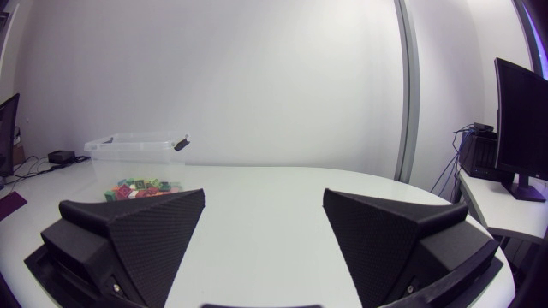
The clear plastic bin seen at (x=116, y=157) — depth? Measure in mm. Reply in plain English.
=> The camera is 368 millimetres from the clear plastic bin seen at (x=116, y=157).
